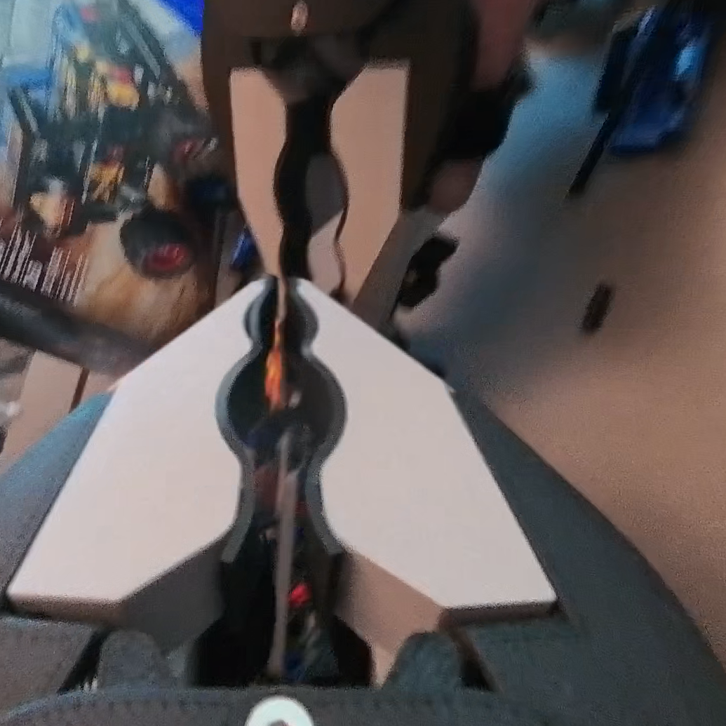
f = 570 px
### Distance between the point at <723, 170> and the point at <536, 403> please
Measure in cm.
9.1 centimetres

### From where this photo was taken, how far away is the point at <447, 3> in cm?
14.6 centimetres

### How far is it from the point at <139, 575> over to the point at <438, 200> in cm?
14.8 centimetres

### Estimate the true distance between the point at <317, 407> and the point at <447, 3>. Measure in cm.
11.3 centimetres

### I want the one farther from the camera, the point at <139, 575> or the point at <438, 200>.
the point at <438, 200>

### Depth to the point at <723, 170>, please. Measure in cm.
19.1 centimetres

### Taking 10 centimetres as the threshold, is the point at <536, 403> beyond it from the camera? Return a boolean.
true

